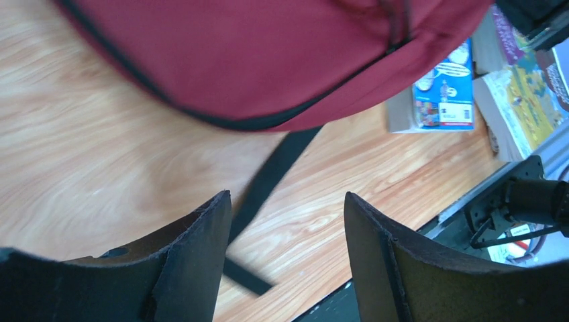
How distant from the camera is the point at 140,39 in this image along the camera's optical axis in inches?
7.93

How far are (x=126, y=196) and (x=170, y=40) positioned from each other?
0.12 meters

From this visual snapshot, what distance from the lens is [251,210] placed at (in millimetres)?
266

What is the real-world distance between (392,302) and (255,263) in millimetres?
205

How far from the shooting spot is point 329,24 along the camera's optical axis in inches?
10.07

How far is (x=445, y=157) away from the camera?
38.2 cm

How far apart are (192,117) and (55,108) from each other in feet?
0.30

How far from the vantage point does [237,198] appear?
0.26m

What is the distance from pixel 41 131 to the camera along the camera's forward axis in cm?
20.0

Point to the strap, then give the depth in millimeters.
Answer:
[268,177], 273 millimeters

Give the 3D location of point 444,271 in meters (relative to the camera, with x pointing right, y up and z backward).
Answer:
(0.029, -0.020, -0.054)

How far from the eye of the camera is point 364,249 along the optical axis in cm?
10.7

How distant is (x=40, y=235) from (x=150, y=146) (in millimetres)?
95

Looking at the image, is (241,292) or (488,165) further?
(488,165)

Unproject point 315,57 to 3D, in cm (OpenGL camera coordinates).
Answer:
(2.2, 9.3, -25.3)

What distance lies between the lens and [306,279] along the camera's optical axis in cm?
29.0

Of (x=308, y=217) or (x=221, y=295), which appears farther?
(x=308, y=217)

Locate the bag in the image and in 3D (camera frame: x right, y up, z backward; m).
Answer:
[268,54], at (-0.018, 0.091, -0.241)

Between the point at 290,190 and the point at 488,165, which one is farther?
the point at 488,165
